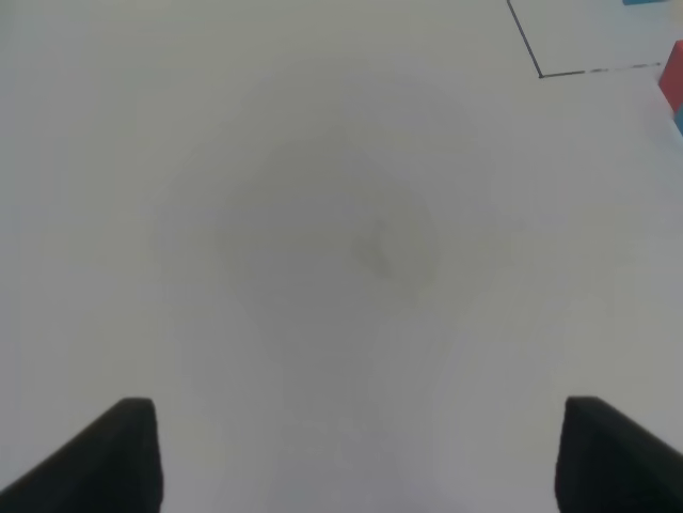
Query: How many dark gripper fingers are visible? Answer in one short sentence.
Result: There are two dark gripper fingers visible.
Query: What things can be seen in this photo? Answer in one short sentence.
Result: There is a pale surface with thin black lines, two dark gripper fingers, and partly visible red and blue objects.
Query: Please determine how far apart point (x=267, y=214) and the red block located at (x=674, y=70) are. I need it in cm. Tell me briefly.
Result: Just about 32.1 cm.
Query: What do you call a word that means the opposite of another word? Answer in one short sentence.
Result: A word that means the opposite of another is called an antonym.
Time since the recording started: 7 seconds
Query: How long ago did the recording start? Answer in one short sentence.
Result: The recording started 7 seconds ago.
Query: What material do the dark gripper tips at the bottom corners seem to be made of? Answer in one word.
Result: Plastic
